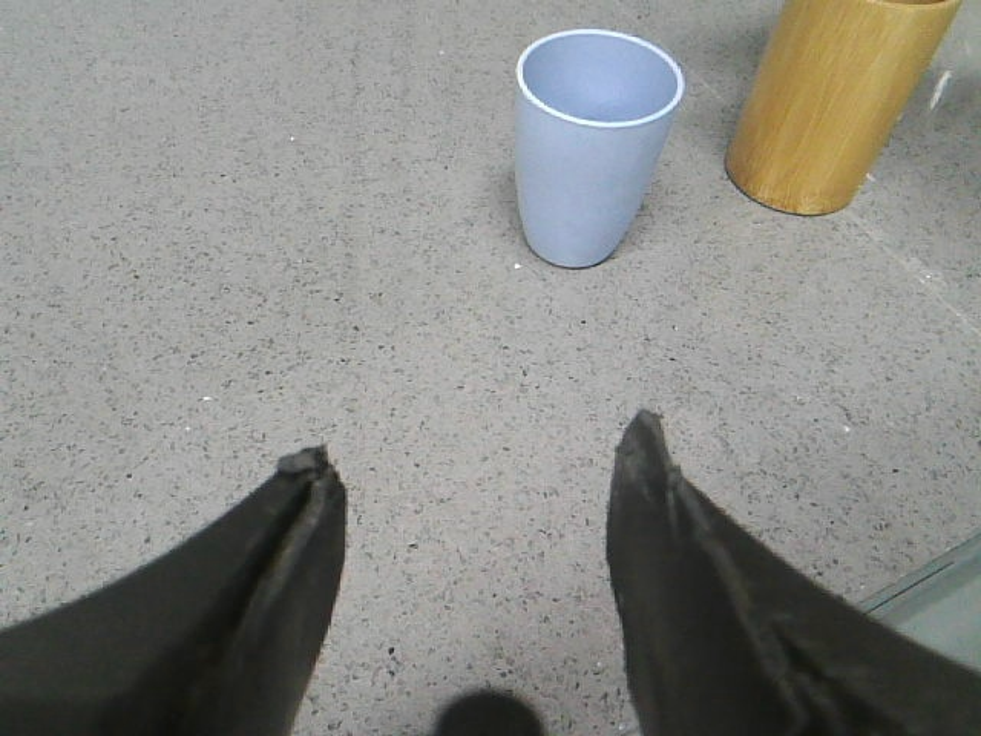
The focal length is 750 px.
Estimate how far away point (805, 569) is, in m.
0.32
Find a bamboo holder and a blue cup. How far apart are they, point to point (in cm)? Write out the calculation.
Bamboo holder: at (843, 65), depth ~ 38.3 cm
Blue cup: at (601, 92), depth ~ 39.6 cm
Gap across the image ~ 12.0 cm
Depth gap = 39.6 - 38.3 = 1.3 cm
Distance = sqrt(gap across the image**2 + depth gap**2) = sqrt(12.0**2 + 1.3**2) = 12.1 cm
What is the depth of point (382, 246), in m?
0.42
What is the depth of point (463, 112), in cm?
50.6
